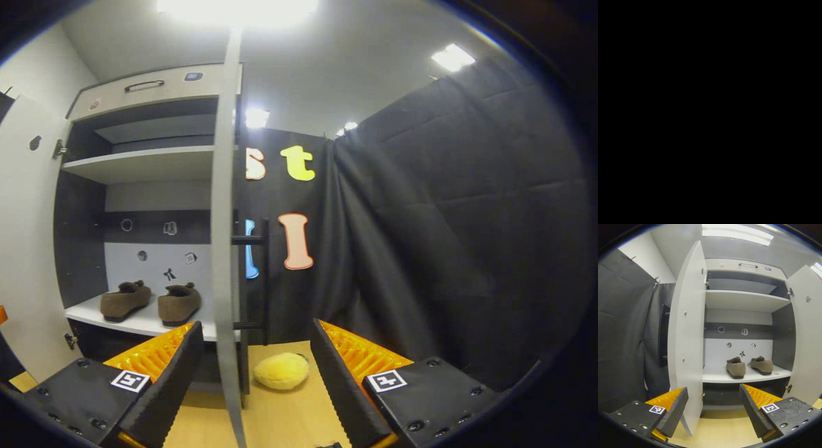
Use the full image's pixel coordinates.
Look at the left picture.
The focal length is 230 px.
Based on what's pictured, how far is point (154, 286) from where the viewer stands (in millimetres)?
567

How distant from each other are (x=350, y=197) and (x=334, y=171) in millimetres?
277

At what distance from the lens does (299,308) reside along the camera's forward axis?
1.091 m

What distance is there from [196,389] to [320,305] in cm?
86.0

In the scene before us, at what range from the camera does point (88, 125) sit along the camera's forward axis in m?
0.359

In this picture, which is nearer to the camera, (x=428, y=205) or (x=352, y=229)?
(x=428, y=205)

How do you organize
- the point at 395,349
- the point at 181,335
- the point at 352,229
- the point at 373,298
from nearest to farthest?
1. the point at 181,335
2. the point at 395,349
3. the point at 373,298
4. the point at 352,229

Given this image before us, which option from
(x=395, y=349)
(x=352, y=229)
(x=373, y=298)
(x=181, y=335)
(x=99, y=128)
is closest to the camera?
(x=181, y=335)

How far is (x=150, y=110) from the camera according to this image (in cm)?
40.4

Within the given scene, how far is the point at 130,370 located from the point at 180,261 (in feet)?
1.995

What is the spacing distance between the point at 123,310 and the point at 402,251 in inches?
38.61

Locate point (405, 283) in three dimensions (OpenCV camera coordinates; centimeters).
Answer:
(45.7, 26.8, 81.8)

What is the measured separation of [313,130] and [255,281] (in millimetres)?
1294

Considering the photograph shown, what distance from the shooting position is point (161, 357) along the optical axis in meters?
0.079

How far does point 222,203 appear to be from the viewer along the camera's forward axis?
16.5cm

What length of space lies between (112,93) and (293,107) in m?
1.378

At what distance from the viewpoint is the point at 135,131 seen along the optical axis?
19.47 inches

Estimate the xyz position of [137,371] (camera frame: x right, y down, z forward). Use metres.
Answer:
(-0.070, 0.079, 0.059)

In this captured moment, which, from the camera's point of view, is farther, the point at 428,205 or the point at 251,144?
the point at 251,144

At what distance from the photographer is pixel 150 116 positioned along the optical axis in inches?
17.19

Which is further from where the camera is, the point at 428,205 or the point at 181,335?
the point at 428,205

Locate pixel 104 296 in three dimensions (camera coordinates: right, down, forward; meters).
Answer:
(-0.425, 0.187, 0.326)

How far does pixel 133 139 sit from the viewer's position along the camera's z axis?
543 mm
